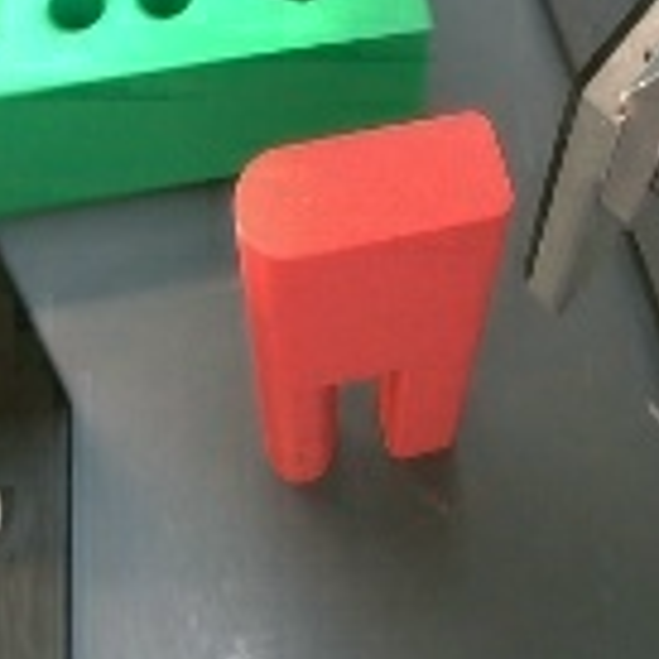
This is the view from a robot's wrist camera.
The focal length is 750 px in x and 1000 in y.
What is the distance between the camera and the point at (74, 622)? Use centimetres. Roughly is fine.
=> 24 cm
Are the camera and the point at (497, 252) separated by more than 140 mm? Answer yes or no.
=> yes
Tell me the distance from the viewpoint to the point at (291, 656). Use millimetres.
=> 231 mm
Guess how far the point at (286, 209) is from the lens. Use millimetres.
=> 168 mm
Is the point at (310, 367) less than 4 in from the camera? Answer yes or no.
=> no
